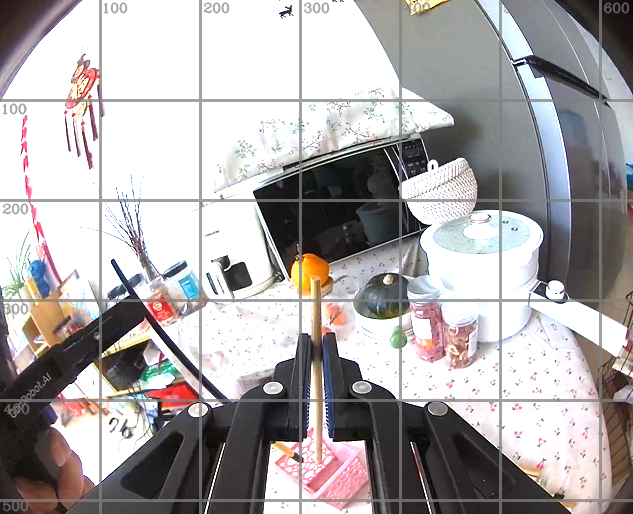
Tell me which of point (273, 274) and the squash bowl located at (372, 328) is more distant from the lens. Farther: point (273, 274)
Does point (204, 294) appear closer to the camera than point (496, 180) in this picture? no
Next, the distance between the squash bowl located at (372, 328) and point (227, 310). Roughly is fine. Somewhere around 0.44 meters.
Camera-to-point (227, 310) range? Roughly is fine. The camera is 0.68 meters from point (227, 310).
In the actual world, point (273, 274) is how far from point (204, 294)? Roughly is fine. Estimated: 0.24 meters.
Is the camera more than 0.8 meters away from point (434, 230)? no
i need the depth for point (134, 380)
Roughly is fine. About 0.77 meters from the camera.
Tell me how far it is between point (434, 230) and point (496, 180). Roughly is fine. About 0.32 meters.
